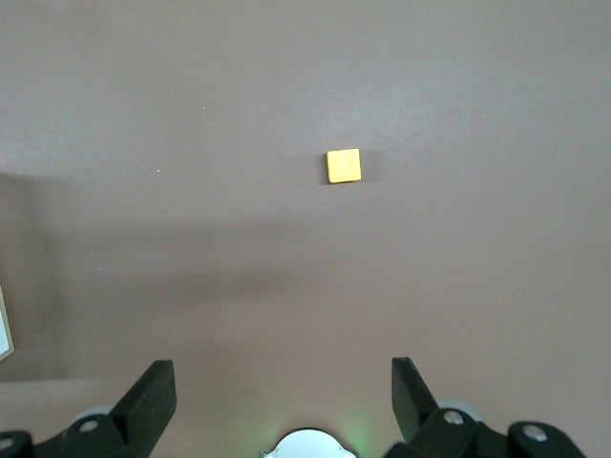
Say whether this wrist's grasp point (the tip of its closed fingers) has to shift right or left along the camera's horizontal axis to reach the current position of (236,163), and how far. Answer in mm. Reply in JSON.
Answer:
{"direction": "left", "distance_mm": 114}

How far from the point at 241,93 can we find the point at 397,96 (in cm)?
26.3

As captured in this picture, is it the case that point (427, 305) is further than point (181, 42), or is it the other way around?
point (427, 305)

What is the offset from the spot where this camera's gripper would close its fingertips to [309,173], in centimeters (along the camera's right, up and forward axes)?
(1.4, 16.0, 48.1)

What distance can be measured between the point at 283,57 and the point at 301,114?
9.5 centimetres

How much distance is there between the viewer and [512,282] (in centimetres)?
67.1

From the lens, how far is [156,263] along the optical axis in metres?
0.68

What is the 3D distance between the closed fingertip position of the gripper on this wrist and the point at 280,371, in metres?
0.59

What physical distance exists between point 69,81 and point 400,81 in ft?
1.84

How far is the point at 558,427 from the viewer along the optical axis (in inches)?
28.44

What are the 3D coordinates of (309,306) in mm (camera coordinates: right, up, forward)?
(3, -142, 689)

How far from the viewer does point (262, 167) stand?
645mm

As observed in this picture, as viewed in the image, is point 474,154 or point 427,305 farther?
point 427,305

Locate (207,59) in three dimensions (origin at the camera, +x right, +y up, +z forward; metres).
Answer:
(-0.167, 0.286, 0.613)

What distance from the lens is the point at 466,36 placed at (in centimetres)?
59.8

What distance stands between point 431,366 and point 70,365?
70.7 centimetres

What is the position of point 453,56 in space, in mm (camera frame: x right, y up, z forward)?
(241, 287, 604)

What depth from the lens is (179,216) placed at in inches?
26.09

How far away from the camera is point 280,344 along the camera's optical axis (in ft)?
2.31

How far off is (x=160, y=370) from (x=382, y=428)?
0.71 m

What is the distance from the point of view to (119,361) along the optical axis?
717mm

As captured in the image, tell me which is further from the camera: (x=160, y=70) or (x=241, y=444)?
(x=241, y=444)

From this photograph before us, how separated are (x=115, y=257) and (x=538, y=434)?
0.72 metres

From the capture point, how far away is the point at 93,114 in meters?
0.63

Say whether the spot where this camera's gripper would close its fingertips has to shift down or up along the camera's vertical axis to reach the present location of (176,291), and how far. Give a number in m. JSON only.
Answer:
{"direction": "down", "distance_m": 0.054}
